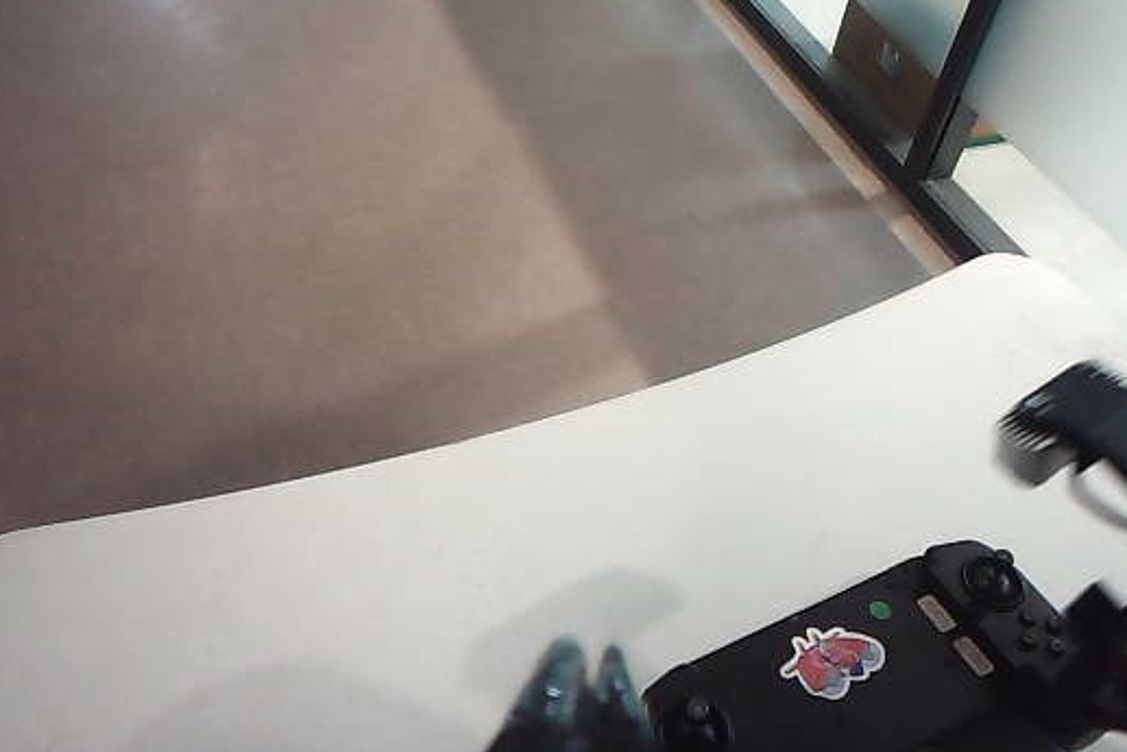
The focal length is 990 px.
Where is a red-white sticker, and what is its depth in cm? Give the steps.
Location: (831, 659)
Edges: (792, 645), (868, 677)
Apparent span = sqrt((868 - 792)^2 + (677 - 645)^2) = 82 px
Actual span ≈ 3.7 cm
Depth = focal length * actual span / apparent span = 990 * 3.7 / 82 = 44.7 cm
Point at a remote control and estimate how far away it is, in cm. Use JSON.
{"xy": [934, 659], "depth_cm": 46.3}
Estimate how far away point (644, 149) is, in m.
1.95
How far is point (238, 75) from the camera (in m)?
1.88
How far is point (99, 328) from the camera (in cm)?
140.5
